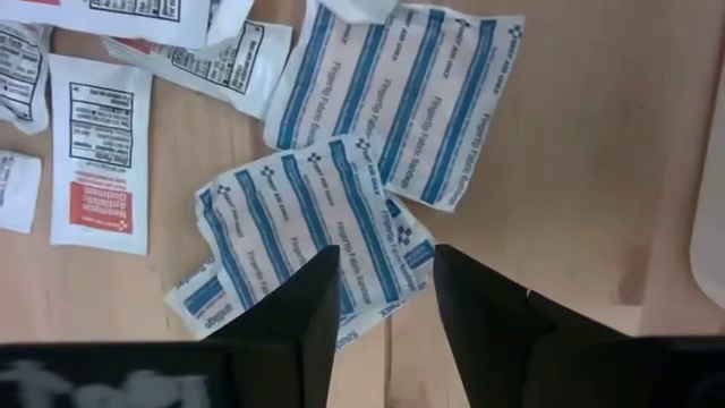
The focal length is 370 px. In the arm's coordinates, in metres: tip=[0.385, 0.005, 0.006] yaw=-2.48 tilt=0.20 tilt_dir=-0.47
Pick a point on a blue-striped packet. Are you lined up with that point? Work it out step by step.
Blue-striped packet: at (318, 228)
Going straight down, the gripper lands at: (395, 254)
Error right in the picture ≈ -0.024 m
Error up in the picture ≈ 0.008 m
Picture right, in the arm's axes = (cos(yaw), sin(yaw)) = (cos(-2.48), sin(-2.48)) = (-0.789, -0.614)
Picture up, in the arm's axes = (-sin(yaw), cos(yaw)) = (0.614, -0.789)
Move = error right · picture right + error up · picture up = -0.024 · (-0.789, -0.614) + 0.008 · (0.614, -0.789) = (0.024, 0.008) m
New position = tip + move = (0.385, 0.005) + (0.024, 0.008) = (0.409, 0.013) m
Length of the move = √(0.024² + 0.008²) = 0.025 m
Lined up (within 0.02 m)? 0.025 ≥ 0.02, so no
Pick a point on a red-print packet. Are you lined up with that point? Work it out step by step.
Red-print packet: at (100, 160)
Going straight down, the gripper lands at: (395, 254)
Error right in the picture ≈ -0.096 m
Error up in the picture ≈ 0.030 m
Picture right, in the arm's axes = (cos(yaw), sin(yaw)) = (cos(-2.48), sin(-2.48)) = (-0.789, -0.614)
Picture up, in the arm's axes = (-sin(yaw), cos(yaw)) = (0.614, -0.789)
Move = error right · picture right + error up · picture up = -0.096 · (-0.789, -0.614) + 0.030 · (0.614, -0.789) = (0.094, 0.035) m
New position = tip + move = (0.385, 0.005) + (0.094, 0.035) = (0.479, 0.040) m
Length of the move = √(0.094² + 0.035²) = 0.100 m
Lined up (within 0.02 m)? 0.100 ≥ 0.02, so no
